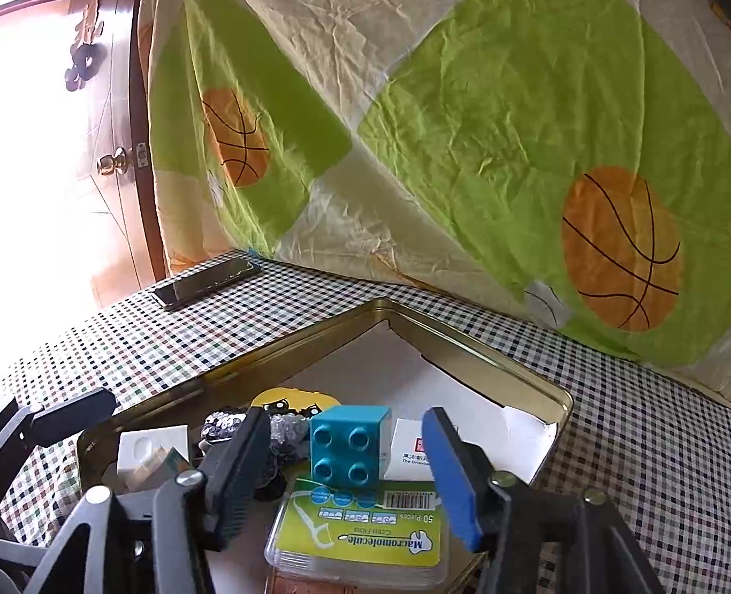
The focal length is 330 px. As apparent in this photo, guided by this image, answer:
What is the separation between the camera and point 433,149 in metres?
0.313

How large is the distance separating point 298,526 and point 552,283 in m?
0.321

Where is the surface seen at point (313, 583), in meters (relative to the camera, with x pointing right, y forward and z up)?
(-0.022, 0.107, -0.131)

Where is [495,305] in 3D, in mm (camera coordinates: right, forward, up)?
(158, 376, -8)

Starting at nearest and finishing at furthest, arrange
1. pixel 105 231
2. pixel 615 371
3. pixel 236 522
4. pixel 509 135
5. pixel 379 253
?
pixel 236 522
pixel 509 135
pixel 615 371
pixel 379 253
pixel 105 231

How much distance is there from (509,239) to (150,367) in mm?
387

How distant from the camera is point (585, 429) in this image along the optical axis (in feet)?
0.727

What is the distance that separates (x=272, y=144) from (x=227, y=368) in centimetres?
32.4

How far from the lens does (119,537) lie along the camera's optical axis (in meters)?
0.047

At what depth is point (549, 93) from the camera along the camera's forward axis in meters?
0.226

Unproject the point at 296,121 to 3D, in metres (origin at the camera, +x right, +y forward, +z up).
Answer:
(-0.085, 0.379, 0.231)

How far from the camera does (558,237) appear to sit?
0.923 ft

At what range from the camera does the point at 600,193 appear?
0.241 metres

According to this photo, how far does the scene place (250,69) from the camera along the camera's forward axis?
0.363 meters

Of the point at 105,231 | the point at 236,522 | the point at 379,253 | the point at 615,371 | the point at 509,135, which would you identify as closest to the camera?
the point at 236,522

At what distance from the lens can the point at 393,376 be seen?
0.265 m

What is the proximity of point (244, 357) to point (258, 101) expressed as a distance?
0.360 meters

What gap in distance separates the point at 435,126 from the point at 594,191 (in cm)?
16.8

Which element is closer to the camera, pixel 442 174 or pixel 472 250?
pixel 442 174

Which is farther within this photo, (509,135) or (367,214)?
(367,214)

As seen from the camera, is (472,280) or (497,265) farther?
(472,280)

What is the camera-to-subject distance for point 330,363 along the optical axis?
274 millimetres

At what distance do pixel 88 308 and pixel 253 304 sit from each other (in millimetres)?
1230
